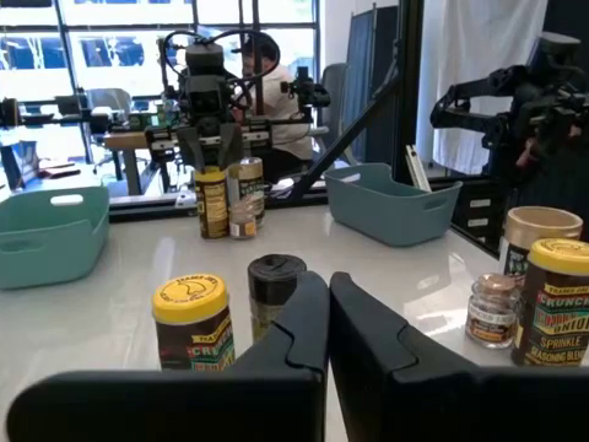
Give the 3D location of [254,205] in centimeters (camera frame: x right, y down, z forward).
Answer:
(-6.5, -2.5, 64.7)

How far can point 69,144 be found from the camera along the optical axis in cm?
258.4

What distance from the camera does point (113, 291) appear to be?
509 millimetres

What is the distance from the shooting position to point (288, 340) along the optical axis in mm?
67

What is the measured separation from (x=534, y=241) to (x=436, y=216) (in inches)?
10.68

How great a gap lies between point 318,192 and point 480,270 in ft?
1.296

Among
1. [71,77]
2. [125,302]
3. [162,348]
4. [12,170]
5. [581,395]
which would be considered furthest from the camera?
[71,77]

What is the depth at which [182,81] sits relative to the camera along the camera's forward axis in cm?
58.0

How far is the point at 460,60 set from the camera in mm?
2073

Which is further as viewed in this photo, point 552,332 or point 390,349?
point 552,332

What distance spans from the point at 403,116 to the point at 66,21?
3.251m

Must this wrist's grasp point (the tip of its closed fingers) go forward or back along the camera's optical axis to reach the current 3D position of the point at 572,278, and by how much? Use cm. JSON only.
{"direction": "forward", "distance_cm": 20.6}

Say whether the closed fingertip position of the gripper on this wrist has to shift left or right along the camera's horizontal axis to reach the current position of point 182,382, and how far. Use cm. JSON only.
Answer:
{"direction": "left", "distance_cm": 1.8}

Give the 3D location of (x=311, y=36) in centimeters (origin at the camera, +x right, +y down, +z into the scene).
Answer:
(14.3, -161.8, 348.4)

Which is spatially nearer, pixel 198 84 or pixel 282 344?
pixel 282 344

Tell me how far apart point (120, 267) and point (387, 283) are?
382 mm

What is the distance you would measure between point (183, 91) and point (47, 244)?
0.902 ft

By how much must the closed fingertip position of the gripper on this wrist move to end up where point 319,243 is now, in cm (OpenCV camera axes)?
(3.3, 1.7, 54.4)

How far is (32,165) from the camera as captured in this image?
2.322m

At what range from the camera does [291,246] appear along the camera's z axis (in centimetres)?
64.4

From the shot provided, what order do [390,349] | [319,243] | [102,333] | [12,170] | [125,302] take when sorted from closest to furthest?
[390,349] → [102,333] → [125,302] → [319,243] → [12,170]

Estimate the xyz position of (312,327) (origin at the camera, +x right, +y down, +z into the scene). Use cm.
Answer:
(0.3, 1.9, 7.3)

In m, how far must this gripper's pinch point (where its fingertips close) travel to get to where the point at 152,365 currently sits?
0.329

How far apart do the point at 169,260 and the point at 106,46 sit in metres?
3.190

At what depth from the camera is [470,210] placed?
3.708 feet

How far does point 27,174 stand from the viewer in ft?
7.473

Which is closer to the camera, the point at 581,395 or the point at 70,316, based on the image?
the point at 581,395
